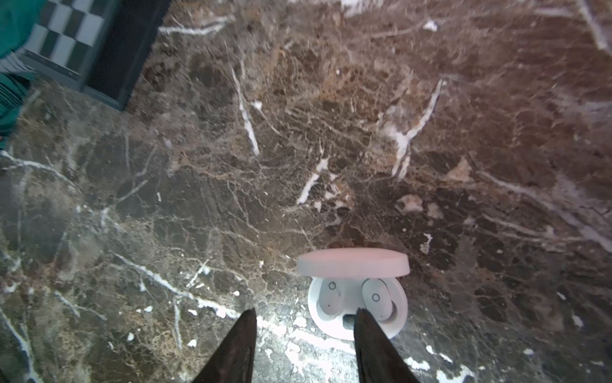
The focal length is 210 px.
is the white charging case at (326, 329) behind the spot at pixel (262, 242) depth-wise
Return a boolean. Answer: false
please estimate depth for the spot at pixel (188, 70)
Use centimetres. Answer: around 21.7 centimetres
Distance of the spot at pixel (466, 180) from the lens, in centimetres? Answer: around 13.9 centimetres
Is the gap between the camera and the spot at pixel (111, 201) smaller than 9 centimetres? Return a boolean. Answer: false
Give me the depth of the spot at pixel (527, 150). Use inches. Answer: around 5.2 inches
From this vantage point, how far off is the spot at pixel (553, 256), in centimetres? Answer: around 12.2 centimetres
